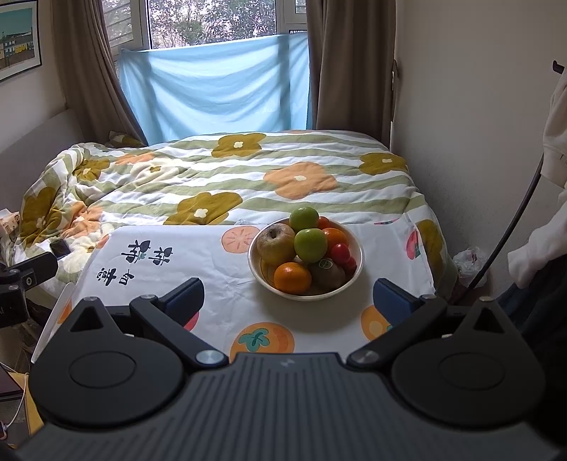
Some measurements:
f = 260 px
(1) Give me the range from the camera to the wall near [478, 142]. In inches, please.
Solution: Approximately 29.6 inches.
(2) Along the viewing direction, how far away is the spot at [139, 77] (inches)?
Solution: Roughly 56.7 inches from the viewpoint.
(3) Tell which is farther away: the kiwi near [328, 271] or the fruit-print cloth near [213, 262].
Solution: The fruit-print cloth is further away.
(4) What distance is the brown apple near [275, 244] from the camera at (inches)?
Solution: 17.2 inches.
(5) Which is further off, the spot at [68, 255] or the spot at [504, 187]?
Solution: The spot at [68, 255], by depth.
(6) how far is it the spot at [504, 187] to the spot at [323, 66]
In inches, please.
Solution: About 45.9 inches.
